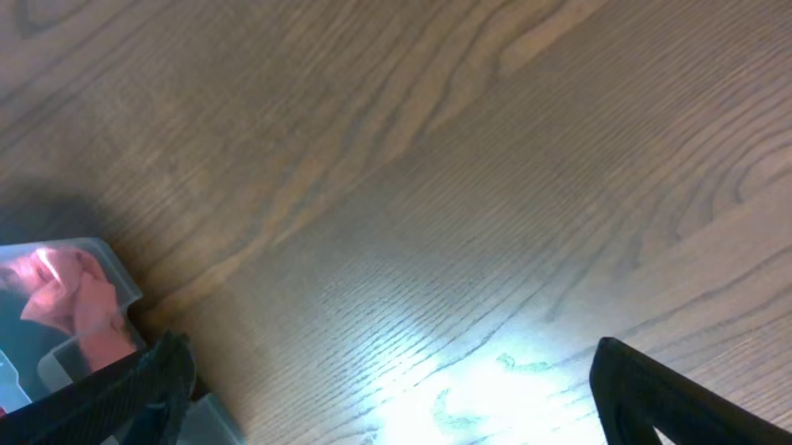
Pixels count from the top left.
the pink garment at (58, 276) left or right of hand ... left
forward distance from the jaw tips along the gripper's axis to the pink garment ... 6.6 inches
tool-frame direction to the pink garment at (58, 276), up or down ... down
